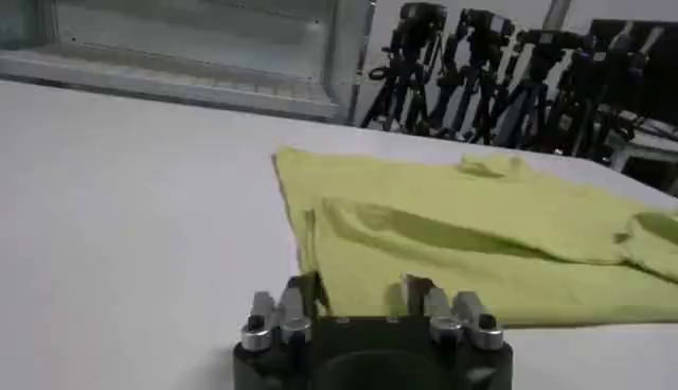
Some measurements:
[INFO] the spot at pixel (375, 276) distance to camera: 24.9 centimeters
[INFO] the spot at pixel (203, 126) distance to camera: 47.8 centimeters
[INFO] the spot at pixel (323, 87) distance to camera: 126.2 centimeters
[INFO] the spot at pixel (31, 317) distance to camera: 17.2 centimeters
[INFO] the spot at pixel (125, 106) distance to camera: 49.4 centimeters
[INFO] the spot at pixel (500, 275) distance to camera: 27.5 centimeters
